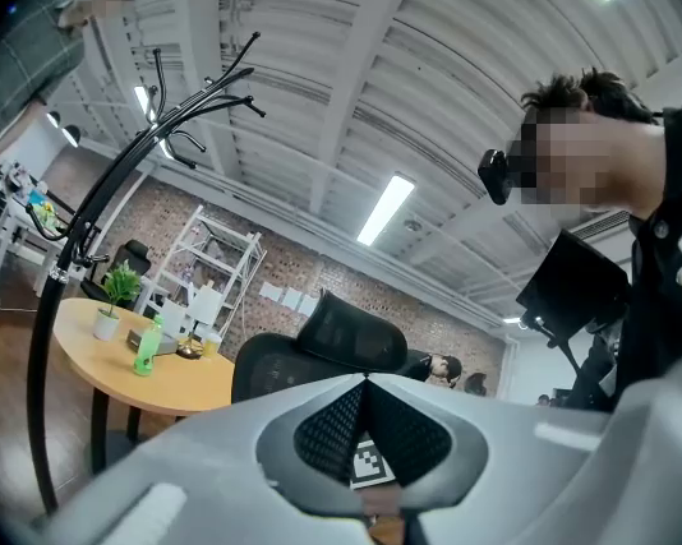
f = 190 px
[request] How far off is the chair @ (330, 346) from whoever took this picture? Answer in a sentence.
[reply] The chair @ (330, 346) is at a depth of 0.43 m.
[request] How far off is the spot at (462, 358) from whoever took this picture? Answer in a sentence.
[reply] The spot at (462, 358) is at a depth of 3.26 m.
[request] How far off is the spot at (401, 166) from whoever took this picture? Answer in a sentence.
[reply] The spot at (401, 166) is at a depth of 1.87 m.
[request] How far off is the spot at (450, 253) from whoever took this picture? Answer in a sentence.
[reply] The spot at (450, 253) is at a depth of 2.71 m.
[request] How far off is the spot at (207, 309) from whoever took this picture? Answer in a sentence.
[reply] The spot at (207, 309) is at a depth of 0.92 m.
[request] How far off is the spot at (289, 119) from whoever took this picture? Answer in a sentence.
[reply] The spot at (289, 119) is at a depth of 1.83 m.
[request] Report the depth value at the spot at (410, 165). Answer in a sentence.
[reply] The spot at (410, 165) appears at a camera distance of 1.80 m.
